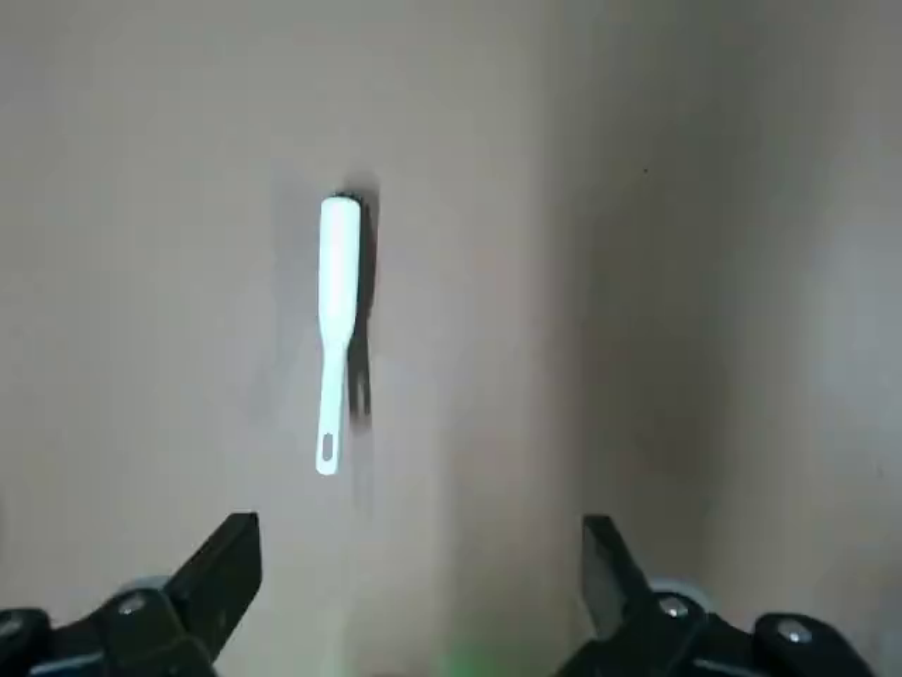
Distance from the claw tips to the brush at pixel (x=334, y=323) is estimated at 42.9 cm.
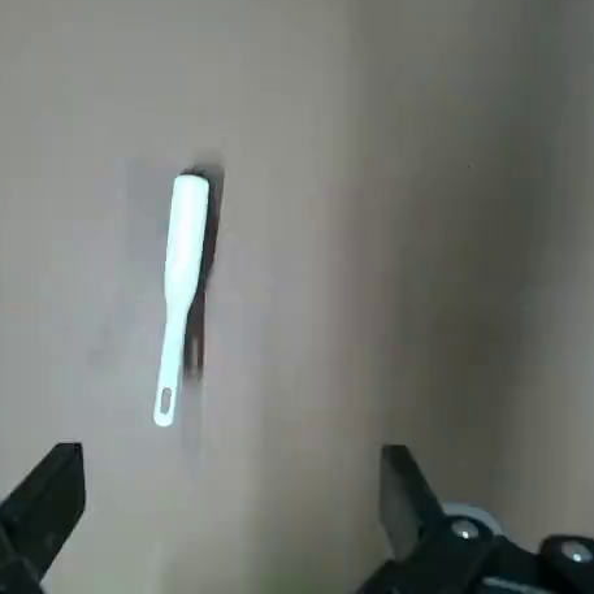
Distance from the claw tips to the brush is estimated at 42.7 cm.
